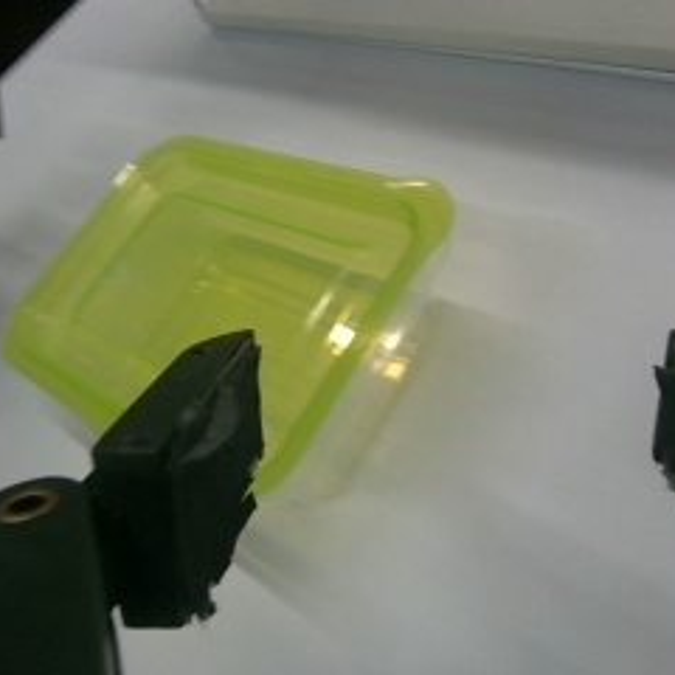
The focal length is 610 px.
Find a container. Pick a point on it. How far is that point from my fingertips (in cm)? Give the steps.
Where the fingertips would meet: at (454, 384), depth: about 11.2 cm
Container: at (240, 237), depth: about 26.7 cm
Forward = object depth - fingertip depth = 26.7 - 11.2 = 15.5 cm
Right of the fingertips: about -8.1 cm
Down from the fingertips: about -5.3 cm
Distance = sqrt(forward^2 + right^2 + down^2) = sqrt(15.5^2 + (-8.1)^2 + (-5.3)^2) = 18.3 cm
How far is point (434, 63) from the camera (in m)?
0.29
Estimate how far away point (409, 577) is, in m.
0.18
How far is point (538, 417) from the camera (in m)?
0.19
